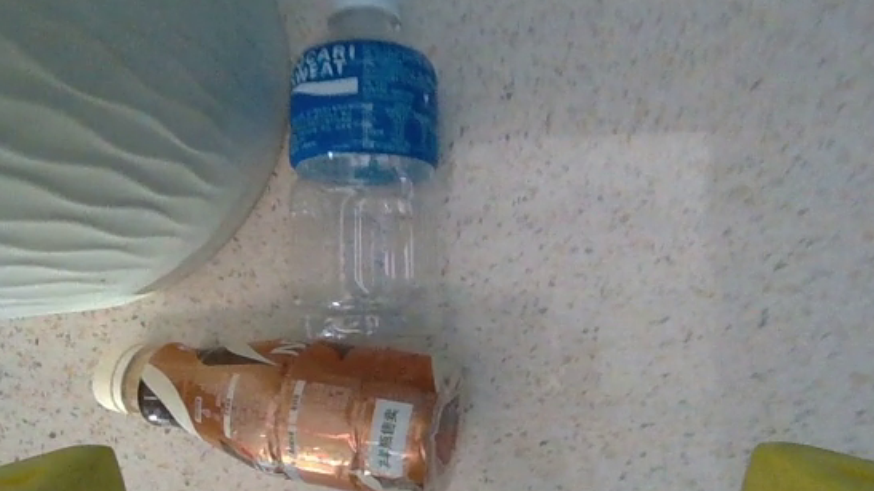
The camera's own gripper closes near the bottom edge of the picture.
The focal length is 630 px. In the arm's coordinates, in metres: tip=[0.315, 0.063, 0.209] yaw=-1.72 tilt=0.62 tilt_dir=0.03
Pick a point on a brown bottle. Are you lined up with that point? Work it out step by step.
Brown bottle: pixel (360, 419)
Going straight down, the gripper lands at: (484, 381)
Gap right in the picture ≈ -0.043 m
Gap up in the picture ≈ -0.010 m
Picture right, in the arm's axes = (cos(yaw), sin(yaw)) = (cos(-1.72), sin(-1.72)) = (-0.149, -0.989)
Picture up, in the arm's axes = (-sin(yaw), cos(yaw)) = (0.989, -0.149)
Move = gap right × picture right + gap up × picture up = -0.043 × (-0.149, -0.989) + (-0.010) × (0.989, -0.149) = (-0.003, 0.044) m
Target = tip + move = (0.315, 0.063) + (-0.003, 0.044) = (0.312, 0.107) m
Distance to move = √((-0.003)² + 0.044²) = 0.044 m
Lined up (within 0.02 m)? 0.044 ≥ 0.02, so no
